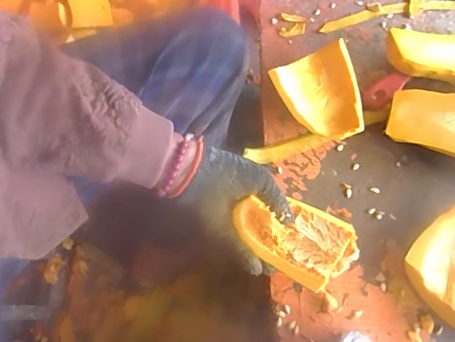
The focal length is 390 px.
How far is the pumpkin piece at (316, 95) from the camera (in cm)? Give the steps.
Edge pixels: (305, 56), (342, 139)
True size ≈ 12.8 cm
Size in pixels = sqrt((342 - 305)^2 + (139 - 56)^2) = 91 px
Distance from the camera = focal length * true size / size in pixels = 390 * 12.8 / 91 = 54.9 cm
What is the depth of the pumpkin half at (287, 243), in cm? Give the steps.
Edge pixels: (236, 204), (349, 267)
True size ≈ 13.9 cm
Size in pixels = sqrt((349 - 236)^2 + (267 - 204)^2) = 129 px
Distance from the camera = focal length * true size / size in pixels = 390 * 13.9 / 129 = 42.0 cm
